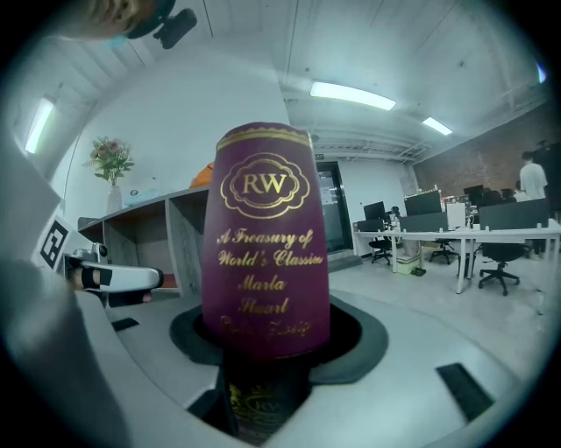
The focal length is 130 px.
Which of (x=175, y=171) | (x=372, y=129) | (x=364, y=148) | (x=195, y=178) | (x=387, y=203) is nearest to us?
(x=195, y=178)

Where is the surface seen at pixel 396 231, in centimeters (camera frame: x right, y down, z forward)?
(200.8, 15.0, 185.7)

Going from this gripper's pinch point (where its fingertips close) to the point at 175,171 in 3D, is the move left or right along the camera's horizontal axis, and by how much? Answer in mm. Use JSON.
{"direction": "left", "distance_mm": 358}

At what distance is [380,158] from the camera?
3267 millimetres

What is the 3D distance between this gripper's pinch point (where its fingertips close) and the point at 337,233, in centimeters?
353.5

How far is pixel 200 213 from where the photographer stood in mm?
356

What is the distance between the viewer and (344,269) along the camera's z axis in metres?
2.93

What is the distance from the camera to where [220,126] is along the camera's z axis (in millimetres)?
395

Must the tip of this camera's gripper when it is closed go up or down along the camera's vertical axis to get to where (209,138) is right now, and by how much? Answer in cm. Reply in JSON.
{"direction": "up", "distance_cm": 35.2}

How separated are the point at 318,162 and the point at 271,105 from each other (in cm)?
325.6

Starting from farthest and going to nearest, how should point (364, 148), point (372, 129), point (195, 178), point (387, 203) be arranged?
point (387, 203)
point (364, 148)
point (372, 129)
point (195, 178)

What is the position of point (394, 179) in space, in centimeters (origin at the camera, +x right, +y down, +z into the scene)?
(356.2, -134.3, 326.2)

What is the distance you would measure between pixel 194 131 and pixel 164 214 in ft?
1.06

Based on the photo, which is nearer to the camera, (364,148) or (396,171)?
(364,148)

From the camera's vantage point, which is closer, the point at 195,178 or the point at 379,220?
the point at 195,178

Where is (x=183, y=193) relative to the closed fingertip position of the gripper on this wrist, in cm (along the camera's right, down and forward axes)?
(-20.4, -11.6, 14.1)

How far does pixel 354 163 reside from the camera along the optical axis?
3276 millimetres

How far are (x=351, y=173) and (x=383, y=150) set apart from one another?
1.18 metres

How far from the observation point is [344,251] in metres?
3.23

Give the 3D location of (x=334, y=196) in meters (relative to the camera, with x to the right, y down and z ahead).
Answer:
(1.414, -0.693, 3.296)

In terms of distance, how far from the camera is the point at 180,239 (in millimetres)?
269

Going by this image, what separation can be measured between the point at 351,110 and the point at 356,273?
309.8 centimetres

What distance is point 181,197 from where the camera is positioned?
0.830 ft

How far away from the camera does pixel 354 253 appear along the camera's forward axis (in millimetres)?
3237

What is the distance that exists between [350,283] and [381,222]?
130.0 centimetres

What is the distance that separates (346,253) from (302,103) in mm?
3365

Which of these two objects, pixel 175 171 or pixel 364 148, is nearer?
pixel 175 171
